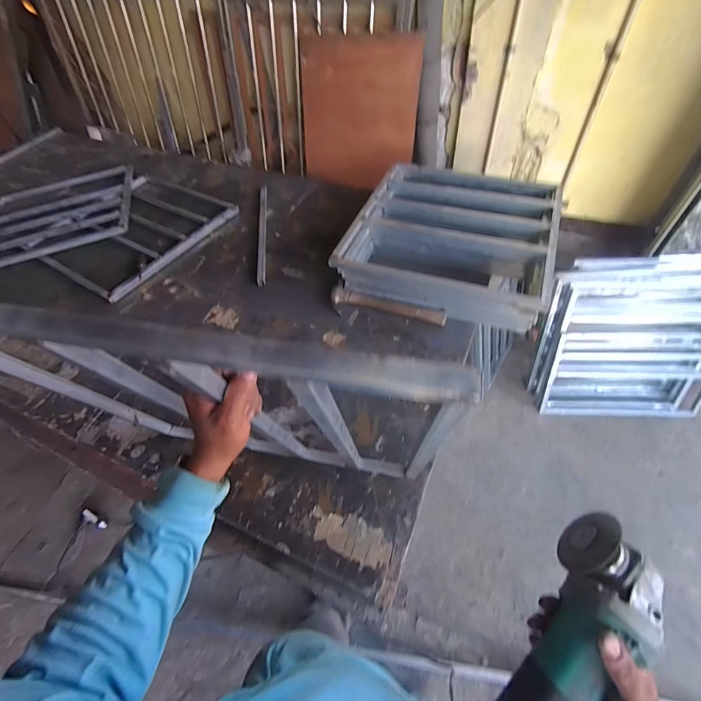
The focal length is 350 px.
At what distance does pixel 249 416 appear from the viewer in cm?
39.4

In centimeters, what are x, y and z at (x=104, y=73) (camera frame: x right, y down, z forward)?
(-124.9, -140.7, 176.4)

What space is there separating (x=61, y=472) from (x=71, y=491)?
137mm

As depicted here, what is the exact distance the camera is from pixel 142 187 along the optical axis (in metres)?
1.403

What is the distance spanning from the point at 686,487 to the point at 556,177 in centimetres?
132.1

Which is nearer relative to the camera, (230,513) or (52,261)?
(230,513)

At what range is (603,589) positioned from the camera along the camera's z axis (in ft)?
1.100

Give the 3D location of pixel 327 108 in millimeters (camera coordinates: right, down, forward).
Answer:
(-96, -1013, 1453)

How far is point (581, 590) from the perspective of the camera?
34.6 cm

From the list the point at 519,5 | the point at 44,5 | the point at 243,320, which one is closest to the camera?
the point at 243,320

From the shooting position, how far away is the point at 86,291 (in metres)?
1.087

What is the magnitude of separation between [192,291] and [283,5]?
3.943 ft

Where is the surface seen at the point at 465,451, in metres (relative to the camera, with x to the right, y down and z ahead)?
(0.493, 0.433, 1.489)

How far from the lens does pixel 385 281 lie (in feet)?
3.012

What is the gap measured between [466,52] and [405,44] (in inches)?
8.62

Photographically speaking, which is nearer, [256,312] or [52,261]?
[256,312]

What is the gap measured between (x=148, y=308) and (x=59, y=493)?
0.994 meters

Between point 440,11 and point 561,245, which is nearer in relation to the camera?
point 440,11

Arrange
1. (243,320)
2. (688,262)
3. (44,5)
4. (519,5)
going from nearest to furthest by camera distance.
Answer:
(243,320), (519,5), (688,262), (44,5)

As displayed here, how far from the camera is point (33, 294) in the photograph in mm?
1049

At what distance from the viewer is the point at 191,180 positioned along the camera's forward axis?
4.710 feet

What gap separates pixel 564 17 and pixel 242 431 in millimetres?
1561

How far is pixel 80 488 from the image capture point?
1.409 m
